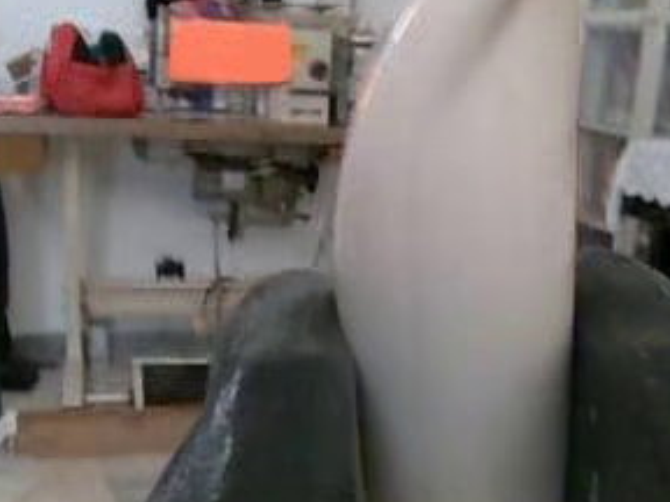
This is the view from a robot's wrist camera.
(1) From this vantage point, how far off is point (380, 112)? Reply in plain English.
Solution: The camera is separated from point (380, 112) by 7.6 cm.
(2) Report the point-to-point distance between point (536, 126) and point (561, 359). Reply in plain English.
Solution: The actual distance between point (536, 126) and point (561, 359) is close to 2.0 cm.
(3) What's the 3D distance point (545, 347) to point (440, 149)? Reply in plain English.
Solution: The distance separating point (545, 347) and point (440, 149) is roughly 1.9 cm.
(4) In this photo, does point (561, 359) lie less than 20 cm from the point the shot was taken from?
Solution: yep
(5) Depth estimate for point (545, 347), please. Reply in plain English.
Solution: Point (545, 347) lies at roughly 8.0 cm from the camera.
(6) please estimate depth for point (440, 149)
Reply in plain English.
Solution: The estimated depth of point (440, 149) from the camera is 7.6 cm.
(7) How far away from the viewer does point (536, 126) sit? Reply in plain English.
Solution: Relative to the camera, point (536, 126) sits at a depth of 7.8 cm.
